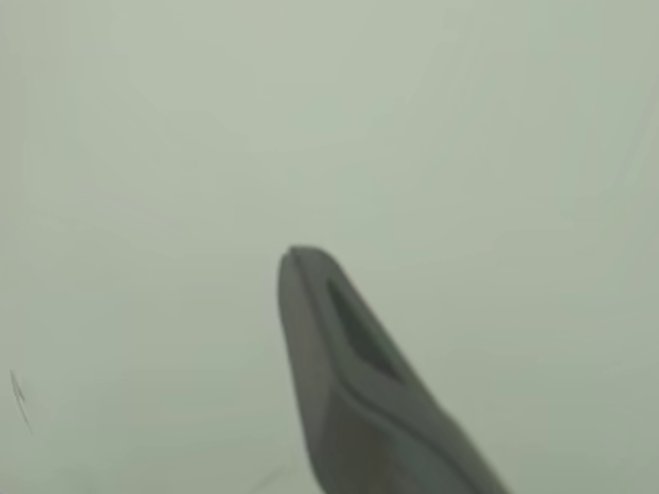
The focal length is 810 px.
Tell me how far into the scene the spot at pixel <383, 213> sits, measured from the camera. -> That's 73.6 centimetres.
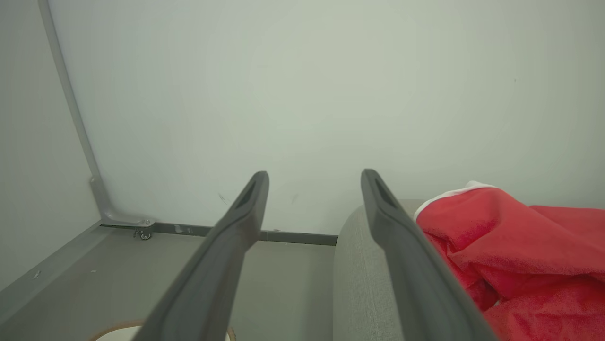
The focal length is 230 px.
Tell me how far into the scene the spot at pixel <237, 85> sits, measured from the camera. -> That's 70.6 centimetres.
